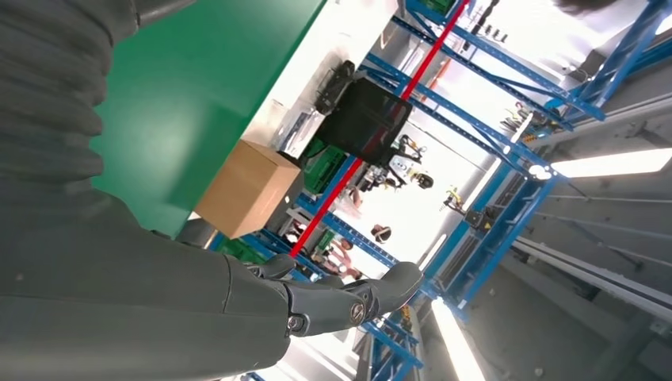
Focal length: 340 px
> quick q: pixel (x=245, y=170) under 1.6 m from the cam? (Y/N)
Y.
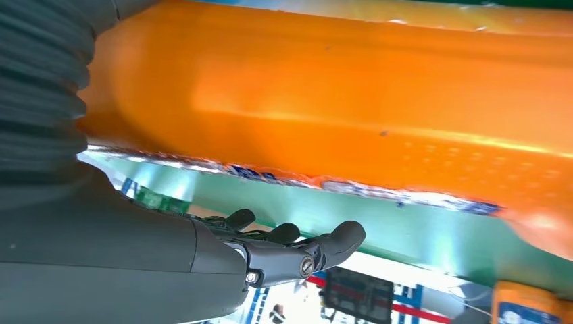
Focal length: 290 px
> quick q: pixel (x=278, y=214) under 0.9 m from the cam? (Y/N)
Y.
